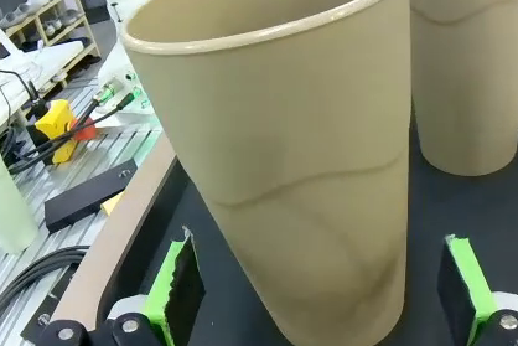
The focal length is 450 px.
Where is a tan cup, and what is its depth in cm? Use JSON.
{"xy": [272, 60], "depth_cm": 9.4}
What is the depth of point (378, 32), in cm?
10.3
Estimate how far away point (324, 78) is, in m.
0.100
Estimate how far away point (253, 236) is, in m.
0.135
